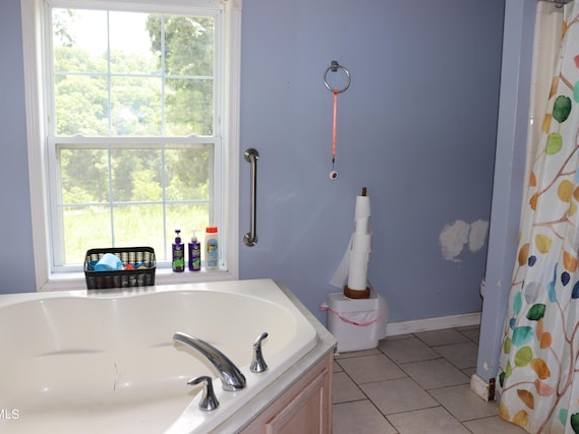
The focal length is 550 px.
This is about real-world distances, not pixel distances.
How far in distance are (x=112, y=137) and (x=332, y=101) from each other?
1.16m

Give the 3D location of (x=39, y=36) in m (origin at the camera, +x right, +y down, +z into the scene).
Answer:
(-1.14, -0.83, 2.50)

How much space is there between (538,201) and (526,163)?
26cm

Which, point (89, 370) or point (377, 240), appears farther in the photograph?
point (377, 240)

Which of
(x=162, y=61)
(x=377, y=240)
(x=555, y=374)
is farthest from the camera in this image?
(x=377, y=240)

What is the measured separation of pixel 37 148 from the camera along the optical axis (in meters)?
2.53

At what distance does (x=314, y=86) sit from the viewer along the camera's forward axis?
290cm

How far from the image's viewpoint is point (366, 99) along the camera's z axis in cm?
302

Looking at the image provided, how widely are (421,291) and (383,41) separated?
1513mm

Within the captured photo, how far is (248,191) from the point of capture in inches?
113

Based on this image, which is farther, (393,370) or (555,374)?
(393,370)

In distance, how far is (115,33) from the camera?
266 centimetres

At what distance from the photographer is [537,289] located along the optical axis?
2.25 m

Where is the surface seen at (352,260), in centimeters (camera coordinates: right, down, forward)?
(35, 24, 303)

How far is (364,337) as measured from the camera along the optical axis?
3106mm

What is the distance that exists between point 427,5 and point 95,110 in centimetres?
189

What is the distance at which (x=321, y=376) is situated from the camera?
2.02 meters

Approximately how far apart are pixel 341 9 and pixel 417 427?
2.10m

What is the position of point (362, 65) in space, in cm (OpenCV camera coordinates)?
(40, -83, 298)

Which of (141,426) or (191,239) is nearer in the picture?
(141,426)

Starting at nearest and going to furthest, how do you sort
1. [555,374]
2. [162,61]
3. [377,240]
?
[555,374]
[162,61]
[377,240]

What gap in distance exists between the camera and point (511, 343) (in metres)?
2.37

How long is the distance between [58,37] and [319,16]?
1289 millimetres
